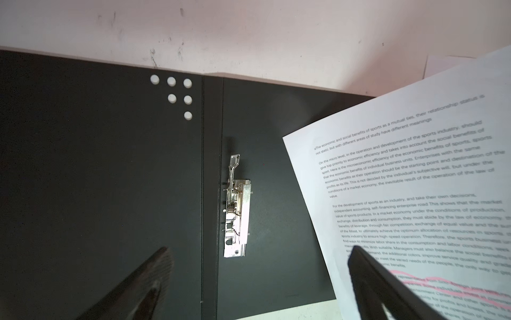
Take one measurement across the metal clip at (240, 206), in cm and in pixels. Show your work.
Physical size ≈ 2.8 cm
Edges: (226, 205), (249, 207)
Apparent size = sqrt((249 - 226)^2 + (207 - 205)^2) = 23 px
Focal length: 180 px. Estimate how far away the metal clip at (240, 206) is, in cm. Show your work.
Distance from the camera = focal length * physical size / apparent size = 180 * 2.8 / 23 = 21.9 cm
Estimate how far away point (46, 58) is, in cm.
15.0
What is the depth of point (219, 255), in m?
0.232
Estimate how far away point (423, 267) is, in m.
0.177
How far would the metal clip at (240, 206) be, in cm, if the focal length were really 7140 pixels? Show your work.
Distance from the camera = focal length * physical size / apparent size = 7140 * 2.8 / 23 = 869.2 cm
